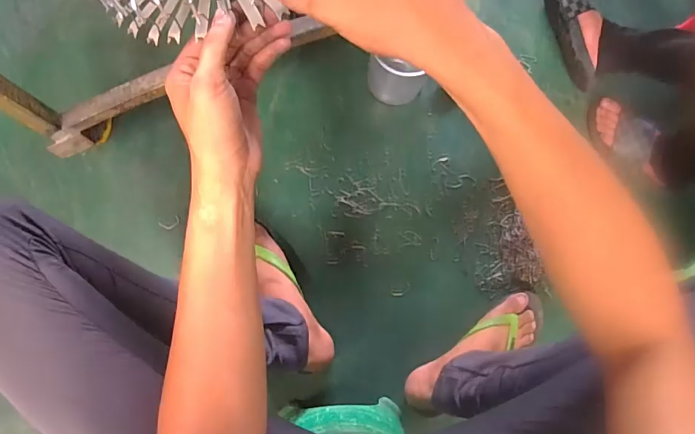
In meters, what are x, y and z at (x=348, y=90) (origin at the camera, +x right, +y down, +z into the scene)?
(0.002, -0.221, 0.782)

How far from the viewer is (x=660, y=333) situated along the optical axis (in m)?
0.237

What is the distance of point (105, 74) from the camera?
0.787 m

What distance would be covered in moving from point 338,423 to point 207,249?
1.177 feet

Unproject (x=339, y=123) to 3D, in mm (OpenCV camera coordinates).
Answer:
(-14, -159, 769)

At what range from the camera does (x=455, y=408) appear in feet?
1.902

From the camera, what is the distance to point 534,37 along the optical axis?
84.1 cm

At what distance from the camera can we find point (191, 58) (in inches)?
12.82

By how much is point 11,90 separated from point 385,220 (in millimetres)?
593

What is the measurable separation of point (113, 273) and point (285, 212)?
0.378m

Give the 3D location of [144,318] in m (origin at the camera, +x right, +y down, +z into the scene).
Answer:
(-0.187, 0.096, 0.390)

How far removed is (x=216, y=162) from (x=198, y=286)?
93 millimetres

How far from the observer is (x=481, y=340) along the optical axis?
2.193 feet

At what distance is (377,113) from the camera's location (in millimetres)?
779

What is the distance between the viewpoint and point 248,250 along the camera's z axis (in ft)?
1.144

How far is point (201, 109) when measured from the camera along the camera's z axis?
30.6 centimetres
